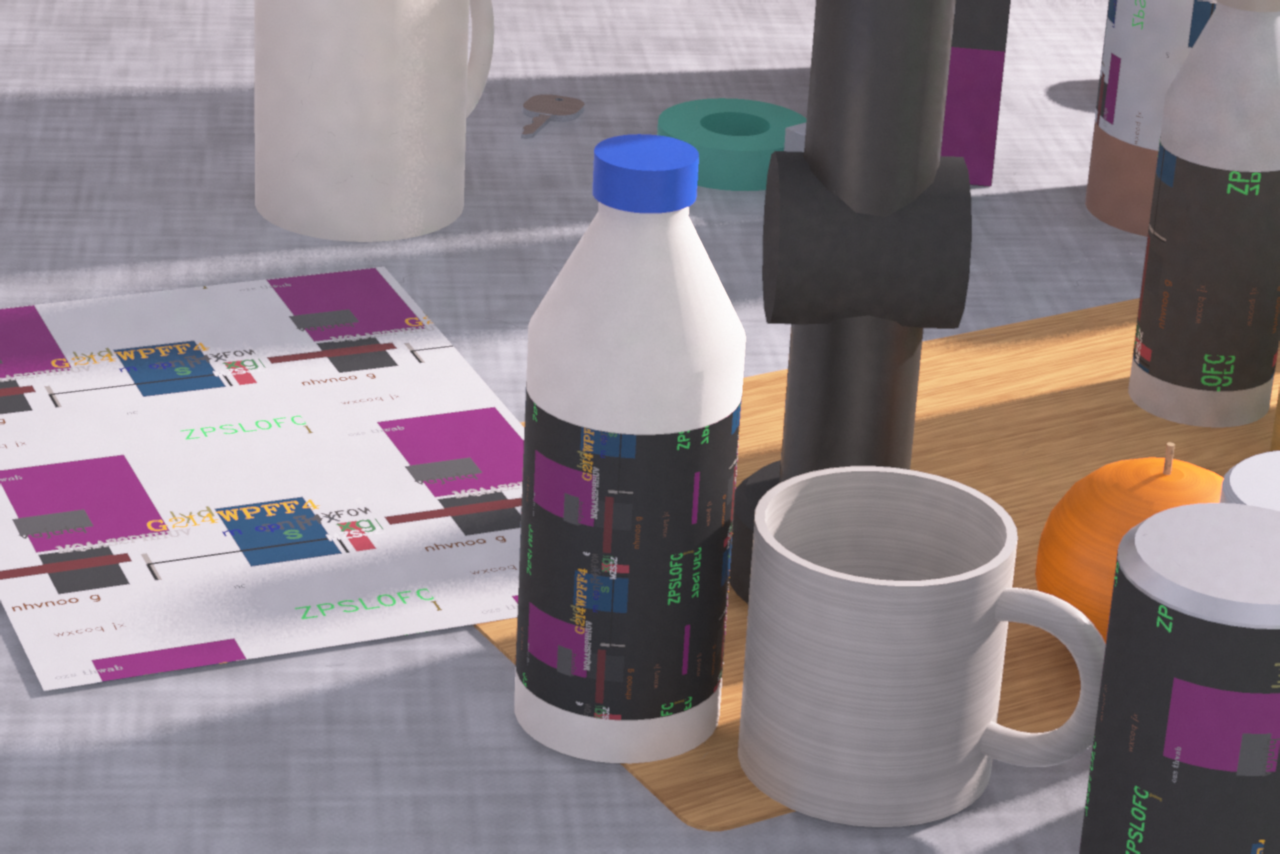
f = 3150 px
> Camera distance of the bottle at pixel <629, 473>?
About 0.91 metres.
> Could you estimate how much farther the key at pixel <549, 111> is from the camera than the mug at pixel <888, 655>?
About 0.57 metres.
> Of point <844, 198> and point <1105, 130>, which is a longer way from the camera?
Point <1105, 130>.
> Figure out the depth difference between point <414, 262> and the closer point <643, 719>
About 0.36 metres.
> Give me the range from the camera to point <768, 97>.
About 1.52 metres.
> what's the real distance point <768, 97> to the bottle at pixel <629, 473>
About 0.63 metres.
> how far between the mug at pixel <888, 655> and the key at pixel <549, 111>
About 0.62 metres.
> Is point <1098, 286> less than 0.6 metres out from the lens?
No.
